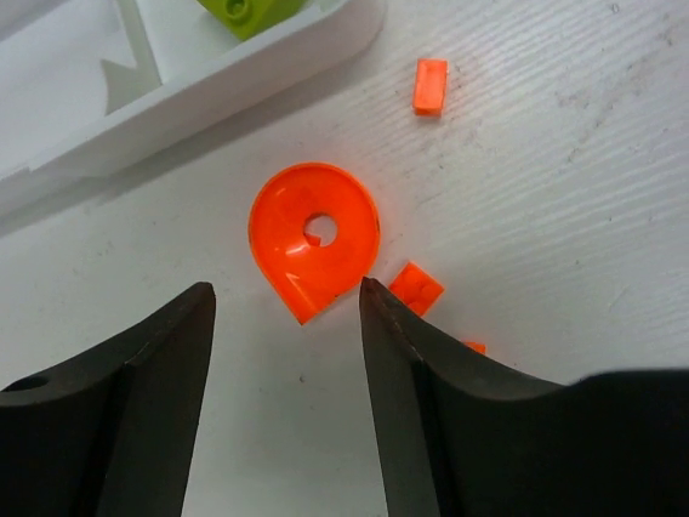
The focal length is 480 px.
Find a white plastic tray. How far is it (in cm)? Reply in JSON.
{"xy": [67, 62], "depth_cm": 20.8}
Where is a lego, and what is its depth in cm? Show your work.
Location: (417, 291)
Endpoints: (398, 275), (433, 303)
Size in pixels = √((433 - 398)² + (303 - 275)²) = 45 px
True size ≈ 1.6 cm
Depth = focal length × true size / size in pixels = 480 × 1.6 / 45 = 17.1 cm
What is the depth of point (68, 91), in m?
0.209
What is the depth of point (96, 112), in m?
0.206
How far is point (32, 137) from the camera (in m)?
0.217
